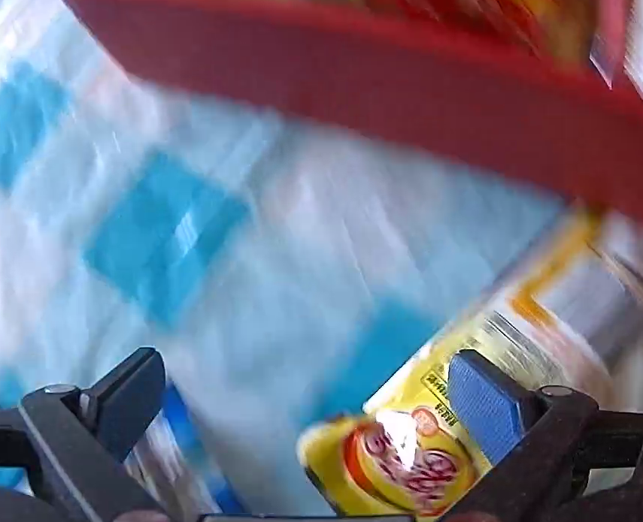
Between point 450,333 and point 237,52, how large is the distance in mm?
110

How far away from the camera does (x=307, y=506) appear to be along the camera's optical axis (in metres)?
0.170

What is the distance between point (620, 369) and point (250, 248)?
13.0cm

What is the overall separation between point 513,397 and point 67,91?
0.230m

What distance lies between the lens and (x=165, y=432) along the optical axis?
0.568 feet

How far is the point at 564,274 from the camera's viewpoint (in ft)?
0.527

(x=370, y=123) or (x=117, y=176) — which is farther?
(x=117, y=176)

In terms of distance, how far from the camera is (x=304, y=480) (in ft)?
0.564

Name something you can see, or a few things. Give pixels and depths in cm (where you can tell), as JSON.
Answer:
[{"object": "small yellow pack", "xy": [397, 467]}, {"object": "larger yellow-and-white pack", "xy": [615, 309], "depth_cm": 15.6}]

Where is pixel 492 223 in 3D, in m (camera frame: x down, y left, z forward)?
(-0.012, -0.058, 0.182)

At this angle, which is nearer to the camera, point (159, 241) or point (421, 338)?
point (421, 338)

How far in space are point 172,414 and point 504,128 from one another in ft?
0.448

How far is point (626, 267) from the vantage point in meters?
0.162

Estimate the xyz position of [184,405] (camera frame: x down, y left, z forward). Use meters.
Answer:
(0.050, 0.046, 0.183)

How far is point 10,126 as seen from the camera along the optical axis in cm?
23.6

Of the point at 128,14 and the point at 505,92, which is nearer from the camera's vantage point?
the point at 505,92

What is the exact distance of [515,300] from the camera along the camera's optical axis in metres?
0.162

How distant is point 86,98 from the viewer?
0.230 meters
